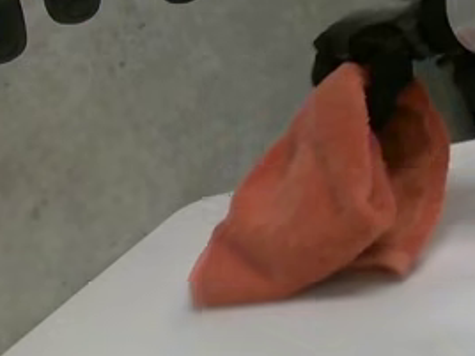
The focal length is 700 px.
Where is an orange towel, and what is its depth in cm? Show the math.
Pixel: (337, 199)
Endpoints: (268, 300), (428, 96)
Size in the image = sqrt((428 - 268)**2 + (300 - 96)**2) = 259 px
Real size ~ 21.0 cm
Depth = focal length * real size / size in the image = 700 * 21.0 / 259 = 56.8 cm
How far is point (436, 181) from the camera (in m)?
0.553
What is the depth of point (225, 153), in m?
1.073
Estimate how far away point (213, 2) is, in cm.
108.1
